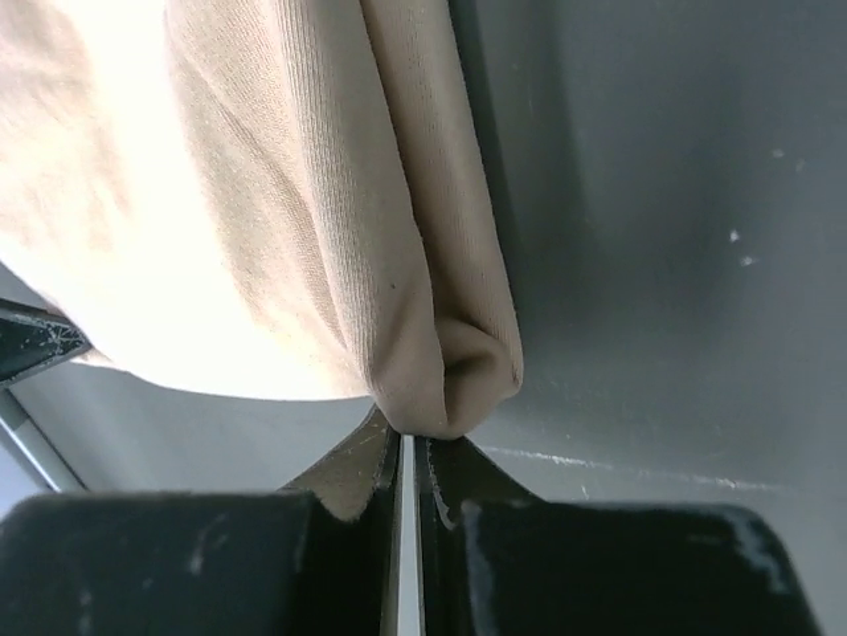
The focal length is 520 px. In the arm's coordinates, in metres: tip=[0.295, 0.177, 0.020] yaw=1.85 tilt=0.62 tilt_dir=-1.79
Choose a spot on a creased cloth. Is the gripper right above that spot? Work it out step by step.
Creased cloth: at (245, 192)
Spot straight below the gripper: (427, 375)
Error right in the image ≈ -0.044 m
Error up in the image ≈ 0.053 m
Image right, in the arm's axes = (cos(yaw), sin(yaw)) = (cos(1.85), sin(1.85)) = (-0.276, 0.961)
Image up, in the arm's axes = (-sin(yaw), cos(yaw)) = (-0.961, -0.276)
Move = error right × image right + error up × image up = -0.044 × (-0.276, 0.961) + 0.053 × (-0.961, -0.276) = (-0.039, -0.057) m
Target = tip + move = (0.295, 0.177) + (-0.039, -0.057) = (0.256, 0.120) m
Length of the move = √((-0.039)² + (-0.057)²) = 0.069 m
Lined up (within 0.02 m)? 0.069 ≥ 0.02, so no
